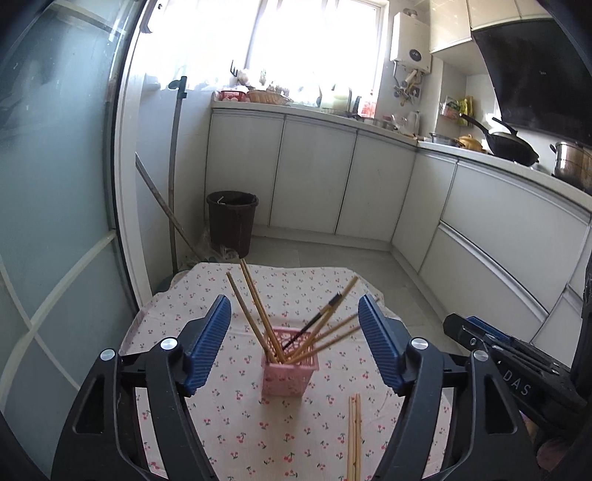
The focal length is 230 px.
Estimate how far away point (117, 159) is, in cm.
28.4
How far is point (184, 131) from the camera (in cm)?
77.6
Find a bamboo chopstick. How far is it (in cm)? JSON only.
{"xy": [255, 328], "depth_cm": 26.7}
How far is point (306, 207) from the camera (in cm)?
130.7
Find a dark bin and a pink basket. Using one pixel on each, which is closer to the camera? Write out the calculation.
Dark bin: at (231, 207), depth ≈ 97.5 cm
Pink basket: at (282, 379), depth ≈ 28.8 cm
Comparison: 28.8 < 97.5
Answer: pink basket
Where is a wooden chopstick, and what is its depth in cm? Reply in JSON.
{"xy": [243, 264], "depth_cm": 32.2}
